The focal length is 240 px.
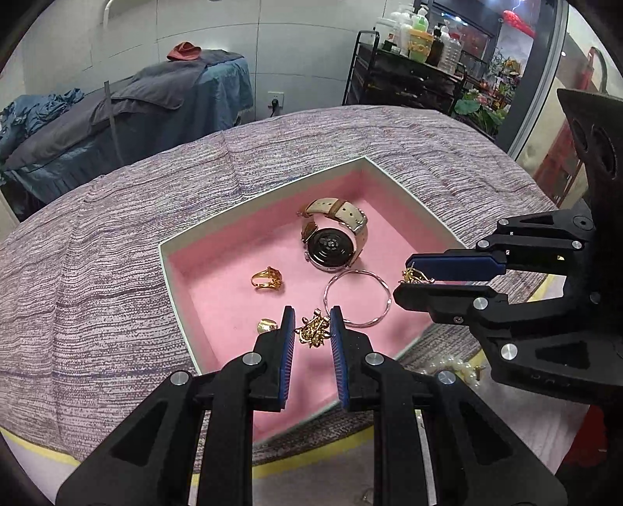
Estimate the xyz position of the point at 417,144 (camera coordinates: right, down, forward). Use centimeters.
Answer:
(16.6, -16.5, 31.8)

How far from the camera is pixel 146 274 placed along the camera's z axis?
0.605 feet

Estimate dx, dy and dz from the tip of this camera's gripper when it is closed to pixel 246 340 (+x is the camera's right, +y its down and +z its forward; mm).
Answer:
(-47, 31, 32)

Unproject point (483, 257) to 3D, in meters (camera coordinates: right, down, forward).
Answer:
(0.091, 0.004, 0.103)

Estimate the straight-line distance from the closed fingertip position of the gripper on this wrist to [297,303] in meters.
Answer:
0.053

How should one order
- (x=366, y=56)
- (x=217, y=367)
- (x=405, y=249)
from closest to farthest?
(x=217, y=367)
(x=405, y=249)
(x=366, y=56)

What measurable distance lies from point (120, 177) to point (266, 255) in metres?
0.276

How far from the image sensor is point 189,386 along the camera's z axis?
0.061 meters

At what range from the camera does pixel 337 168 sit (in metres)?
0.204

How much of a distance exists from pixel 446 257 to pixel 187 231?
6.73 inches

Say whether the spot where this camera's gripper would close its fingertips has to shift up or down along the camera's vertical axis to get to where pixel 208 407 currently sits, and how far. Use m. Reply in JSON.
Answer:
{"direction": "down", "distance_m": 0.018}

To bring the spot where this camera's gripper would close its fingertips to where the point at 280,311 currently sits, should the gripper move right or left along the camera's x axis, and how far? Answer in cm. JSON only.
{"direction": "left", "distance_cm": 2.3}

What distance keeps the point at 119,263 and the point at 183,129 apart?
24.07 inches

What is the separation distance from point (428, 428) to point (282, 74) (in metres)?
1.370

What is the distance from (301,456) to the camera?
11.6 cm

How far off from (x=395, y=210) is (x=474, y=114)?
2.480 m

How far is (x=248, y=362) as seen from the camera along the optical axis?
0.076 meters

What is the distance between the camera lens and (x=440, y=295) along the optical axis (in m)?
0.104

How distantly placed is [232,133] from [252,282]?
0.260m

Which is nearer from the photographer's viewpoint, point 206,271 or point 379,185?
point 206,271

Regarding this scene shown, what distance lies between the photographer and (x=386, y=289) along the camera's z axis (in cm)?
18.9

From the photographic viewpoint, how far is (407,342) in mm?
164

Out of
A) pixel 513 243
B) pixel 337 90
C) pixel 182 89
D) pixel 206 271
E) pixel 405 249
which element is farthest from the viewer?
pixel 337 90

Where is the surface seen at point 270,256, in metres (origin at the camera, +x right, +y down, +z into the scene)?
(-0.035, 0.004, 0.203)

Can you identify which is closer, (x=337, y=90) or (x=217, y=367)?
(x=217, y=367)

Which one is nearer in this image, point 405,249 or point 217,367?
point 217,367

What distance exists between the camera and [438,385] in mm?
61
